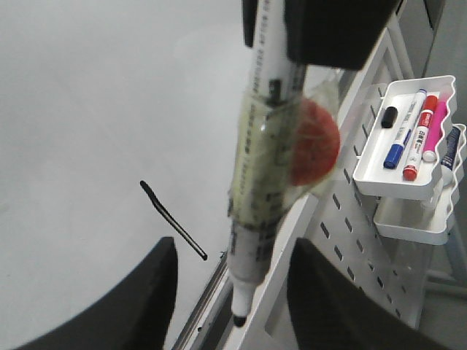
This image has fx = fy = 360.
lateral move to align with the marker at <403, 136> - 0.226 m to the right
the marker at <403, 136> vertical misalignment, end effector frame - 0.065 m down
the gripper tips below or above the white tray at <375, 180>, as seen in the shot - below
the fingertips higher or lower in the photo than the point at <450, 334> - higher
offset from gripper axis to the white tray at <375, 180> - 0.172 m to the right, 0.101 m down
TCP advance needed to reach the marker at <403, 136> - 0.354 m
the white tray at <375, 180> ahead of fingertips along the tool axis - 0.294 m
